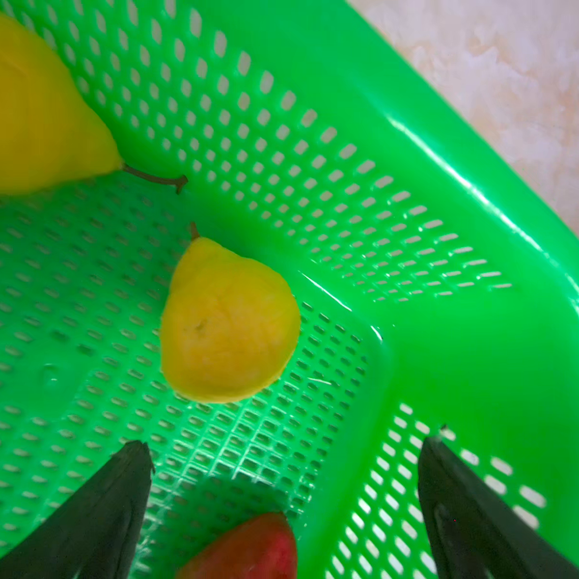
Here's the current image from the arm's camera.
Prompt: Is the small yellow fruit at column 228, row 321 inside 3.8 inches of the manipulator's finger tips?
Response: Yes.

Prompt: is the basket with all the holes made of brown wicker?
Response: no, it's shiny green plastic

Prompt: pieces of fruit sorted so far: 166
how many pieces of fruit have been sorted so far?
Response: 166 pieces

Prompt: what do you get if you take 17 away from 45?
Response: 28

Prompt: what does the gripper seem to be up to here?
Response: it seems to be picking up or placing fruit in a basket.

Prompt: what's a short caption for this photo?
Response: gripper over fruit in a green basket

